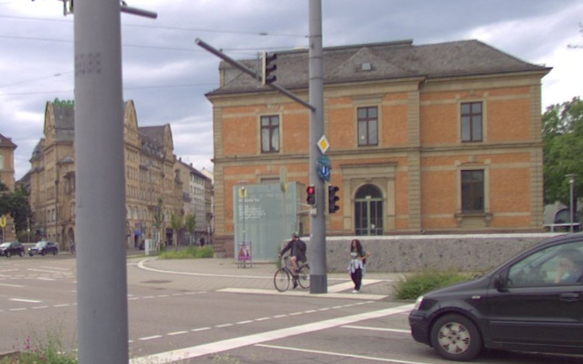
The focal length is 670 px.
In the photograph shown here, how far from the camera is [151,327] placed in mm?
11127

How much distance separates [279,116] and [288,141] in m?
1.70

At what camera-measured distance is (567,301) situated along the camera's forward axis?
303 inches

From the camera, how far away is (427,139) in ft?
147

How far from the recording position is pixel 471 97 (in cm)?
4498

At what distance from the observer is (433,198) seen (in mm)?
44533

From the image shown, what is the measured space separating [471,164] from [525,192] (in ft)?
11.2

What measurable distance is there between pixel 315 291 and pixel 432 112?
88.6 feet

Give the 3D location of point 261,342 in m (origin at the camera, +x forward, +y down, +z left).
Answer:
(9.54, 2.22, 0.42)

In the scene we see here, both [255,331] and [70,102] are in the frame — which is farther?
[255,331]

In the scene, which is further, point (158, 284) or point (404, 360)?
point (158, 284)

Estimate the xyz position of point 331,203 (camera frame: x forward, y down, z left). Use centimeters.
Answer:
(4414, 136, -235)

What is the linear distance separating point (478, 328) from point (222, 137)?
1510 inches

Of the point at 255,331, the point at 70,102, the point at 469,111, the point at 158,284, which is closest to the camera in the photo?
the point at 70,102

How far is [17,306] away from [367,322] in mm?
8735

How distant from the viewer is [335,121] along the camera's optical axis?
44.6 metres

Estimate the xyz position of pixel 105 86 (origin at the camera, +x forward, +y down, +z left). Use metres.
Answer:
(3.38, -0.48, 0.95)

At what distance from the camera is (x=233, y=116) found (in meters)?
45.8

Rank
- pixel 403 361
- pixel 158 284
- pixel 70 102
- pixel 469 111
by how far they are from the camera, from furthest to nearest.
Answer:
1. pixel 469 111
2. pixel 158 284
3. pixel 403 361
4. pixel 70 102

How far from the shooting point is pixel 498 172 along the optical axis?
146ft

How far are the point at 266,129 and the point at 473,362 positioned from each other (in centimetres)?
3822

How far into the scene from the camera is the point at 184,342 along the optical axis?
927 cm

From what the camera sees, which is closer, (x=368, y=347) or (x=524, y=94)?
(x=368, y=347)
